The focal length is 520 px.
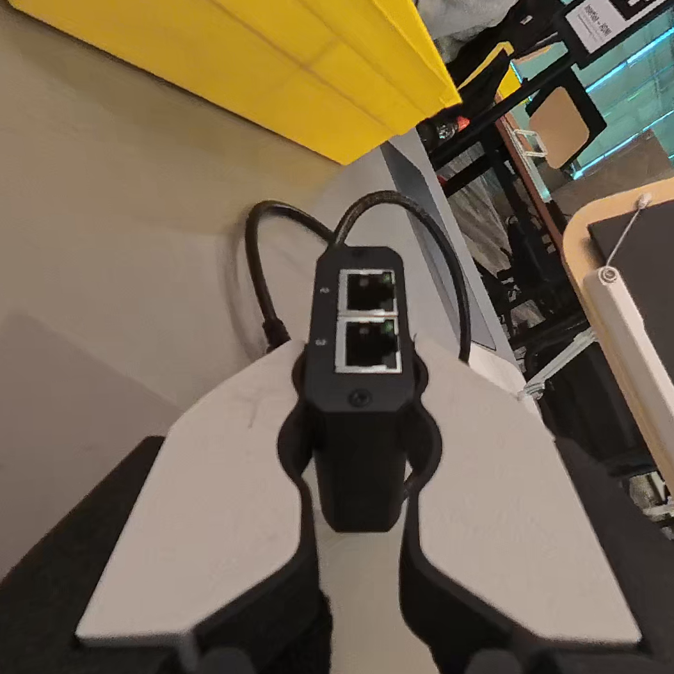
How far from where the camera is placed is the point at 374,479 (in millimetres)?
110

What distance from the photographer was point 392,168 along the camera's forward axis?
0.566 meters

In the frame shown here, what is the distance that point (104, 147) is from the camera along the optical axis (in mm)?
225

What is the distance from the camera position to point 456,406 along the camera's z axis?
0.329 ft

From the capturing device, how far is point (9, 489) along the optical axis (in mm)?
132

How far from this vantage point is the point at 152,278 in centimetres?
20.9

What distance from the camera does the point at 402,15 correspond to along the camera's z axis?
411mm

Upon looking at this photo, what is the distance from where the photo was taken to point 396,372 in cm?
10.1

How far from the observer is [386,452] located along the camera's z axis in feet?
0.340

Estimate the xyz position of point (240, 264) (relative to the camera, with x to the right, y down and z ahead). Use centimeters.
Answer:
(-4.6, -3.3, 25.9)
